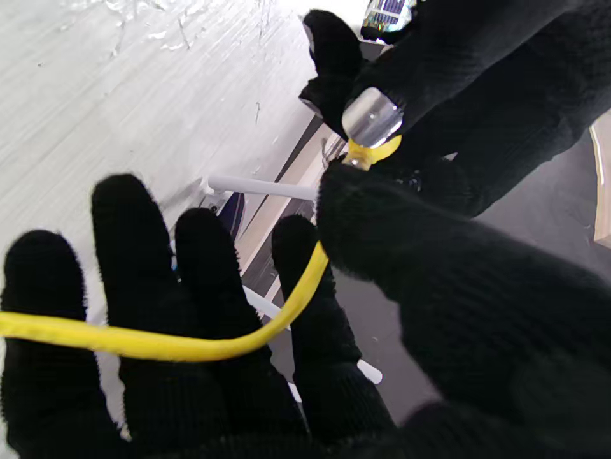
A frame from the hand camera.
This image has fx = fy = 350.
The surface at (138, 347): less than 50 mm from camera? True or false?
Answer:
false
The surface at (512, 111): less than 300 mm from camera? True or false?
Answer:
true
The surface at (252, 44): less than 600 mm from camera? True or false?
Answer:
true
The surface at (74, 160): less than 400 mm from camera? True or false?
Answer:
true
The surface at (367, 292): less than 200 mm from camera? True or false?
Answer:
false
